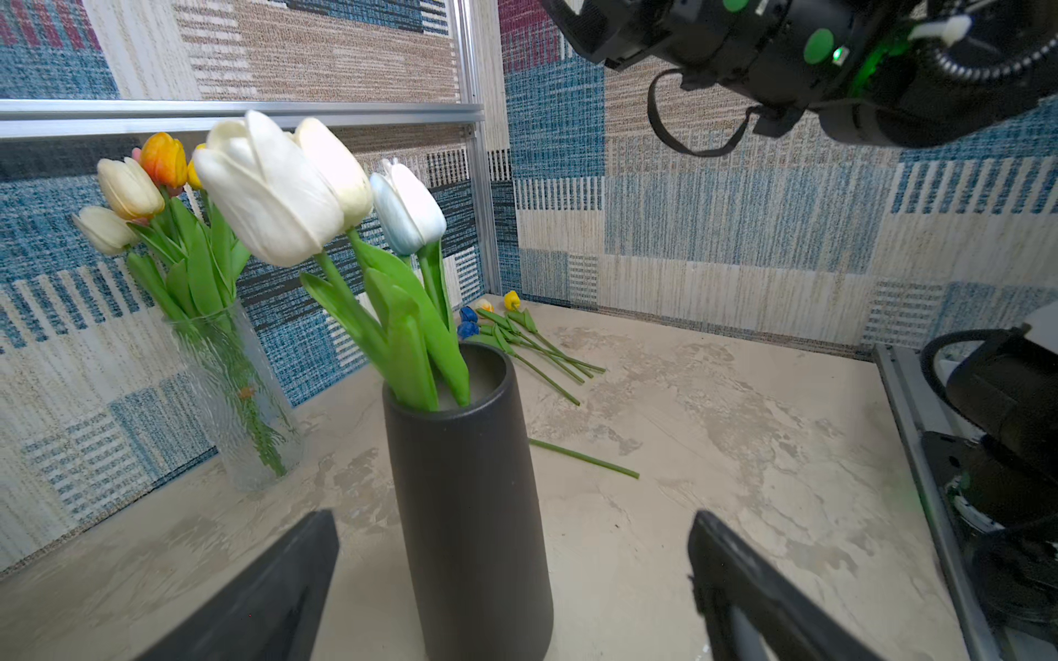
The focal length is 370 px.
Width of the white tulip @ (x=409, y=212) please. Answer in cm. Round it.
3 cm
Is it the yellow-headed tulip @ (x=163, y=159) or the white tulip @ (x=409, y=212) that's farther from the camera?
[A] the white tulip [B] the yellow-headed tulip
B
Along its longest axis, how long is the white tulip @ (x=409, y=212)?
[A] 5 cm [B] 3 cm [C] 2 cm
A
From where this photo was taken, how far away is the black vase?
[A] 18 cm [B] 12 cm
A
